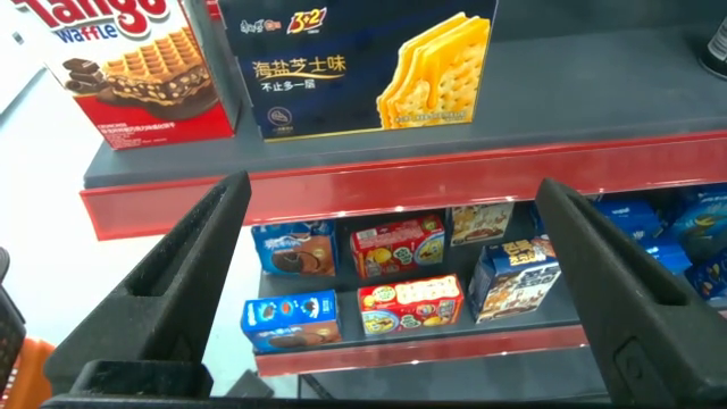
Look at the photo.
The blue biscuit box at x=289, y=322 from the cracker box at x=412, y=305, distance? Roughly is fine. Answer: 17 centimeters
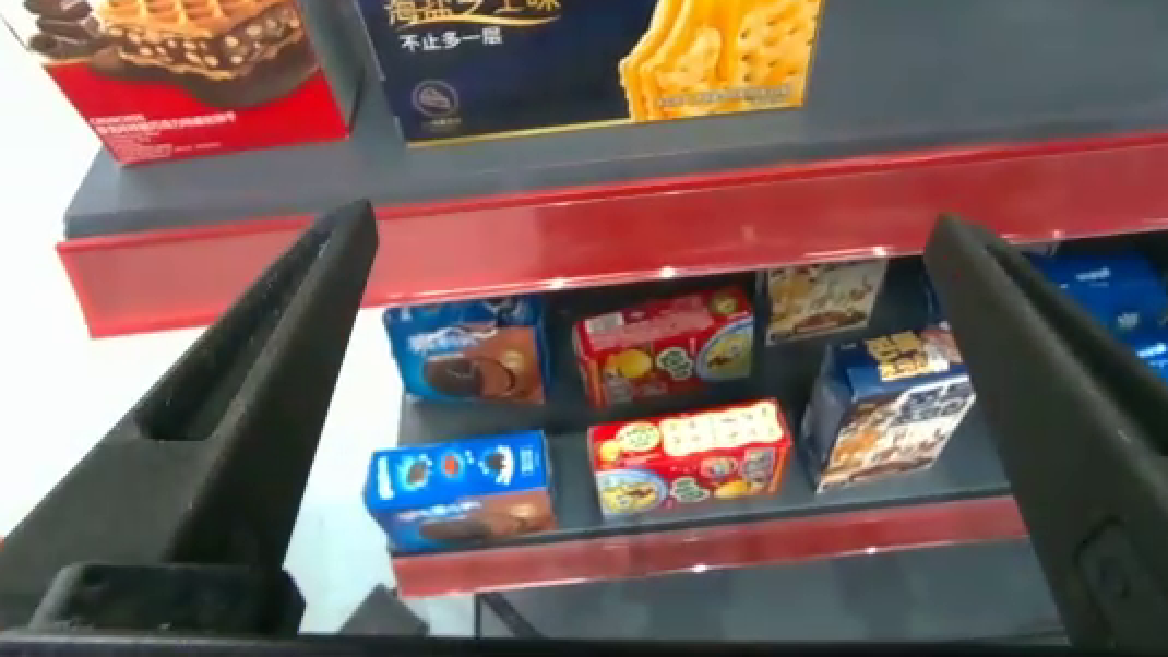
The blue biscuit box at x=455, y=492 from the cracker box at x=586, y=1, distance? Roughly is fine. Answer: 37 centimeters
